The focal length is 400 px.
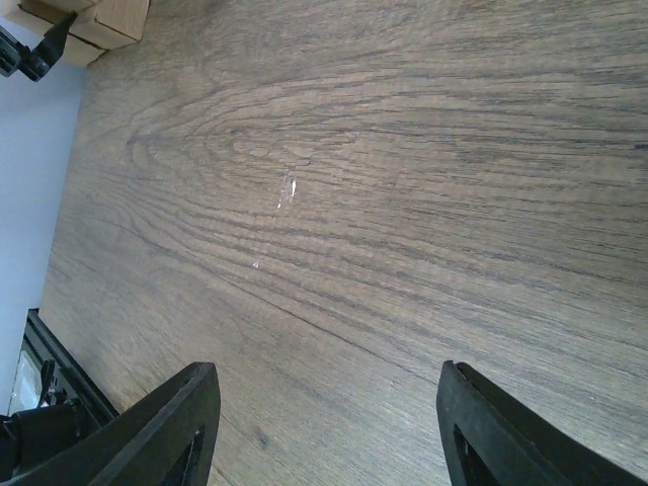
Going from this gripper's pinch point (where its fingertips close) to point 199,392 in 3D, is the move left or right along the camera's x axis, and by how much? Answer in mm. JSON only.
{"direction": "left", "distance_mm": 28}

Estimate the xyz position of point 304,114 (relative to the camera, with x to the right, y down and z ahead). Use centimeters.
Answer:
(-1.3, -9.1, 27.9)

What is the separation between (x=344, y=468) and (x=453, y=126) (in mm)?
200

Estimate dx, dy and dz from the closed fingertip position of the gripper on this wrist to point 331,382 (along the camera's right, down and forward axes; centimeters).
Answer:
(0.4, 5.0, 14.3)

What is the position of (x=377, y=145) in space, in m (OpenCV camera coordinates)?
(0.033, -0.058, 0.236)

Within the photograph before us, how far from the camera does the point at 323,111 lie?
26.7cm

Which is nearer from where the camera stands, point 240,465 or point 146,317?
point 240,465

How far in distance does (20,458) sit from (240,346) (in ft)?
0.953

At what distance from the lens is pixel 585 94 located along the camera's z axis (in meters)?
0.168

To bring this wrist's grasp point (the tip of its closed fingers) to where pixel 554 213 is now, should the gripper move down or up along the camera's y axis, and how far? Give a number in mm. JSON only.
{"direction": "up", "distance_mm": 47}

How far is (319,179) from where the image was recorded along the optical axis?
0.863 feet

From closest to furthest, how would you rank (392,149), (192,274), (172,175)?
(392,149), (192,274), (172,175)

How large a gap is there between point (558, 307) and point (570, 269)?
0.054 ft

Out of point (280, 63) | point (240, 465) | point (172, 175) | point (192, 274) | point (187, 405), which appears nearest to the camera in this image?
point (187, 405)

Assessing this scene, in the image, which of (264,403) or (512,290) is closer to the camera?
(512,290)

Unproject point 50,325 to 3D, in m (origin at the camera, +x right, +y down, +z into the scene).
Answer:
(-0.401, 0.122, 0.576)

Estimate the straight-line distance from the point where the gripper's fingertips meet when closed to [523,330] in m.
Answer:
0.118

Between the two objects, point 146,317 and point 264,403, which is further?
point 146,317

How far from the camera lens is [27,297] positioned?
65.8 cm

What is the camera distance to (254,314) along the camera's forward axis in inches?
11.41

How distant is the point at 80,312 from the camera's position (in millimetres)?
508

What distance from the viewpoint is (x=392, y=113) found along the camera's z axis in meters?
0.231

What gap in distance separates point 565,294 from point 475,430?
11.5 cm

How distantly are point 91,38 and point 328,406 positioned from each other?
0.548 meters

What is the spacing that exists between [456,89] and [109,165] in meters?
0.446

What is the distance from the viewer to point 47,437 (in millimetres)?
408

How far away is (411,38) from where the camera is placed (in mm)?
228
